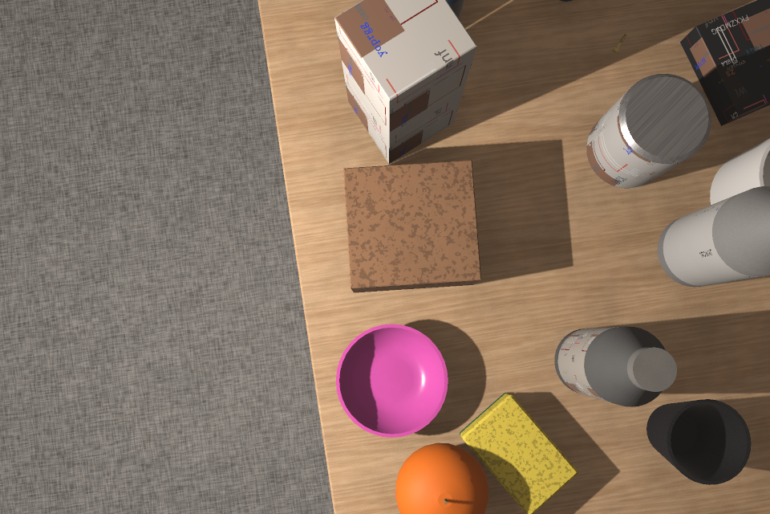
deeper of the point at [316, 435] and the can seen at [649, 131]	The point at [316, 435]
straight-line distance the sponge seen at [518, 453] to the box seen at [411, 226]	21.6 cm
lens-to-point at [405, 74] distance	53.0 cm
farther of the sponge seen at [518, 453] and the bottle seen at [615, 365]	The sponge
excess range of the point at [4, 136] relative to the point at [407, 389]	95.2 cm
more remote of the point at [584, 184] and the point at [287, 235]	The point at [287, 235]
point-to-point distance the can seen at [649, 131]–the point at [392, 337]	27.8 cm
Euclidean the point at [287, 235]–the point at [584, 184]	98.6 cm
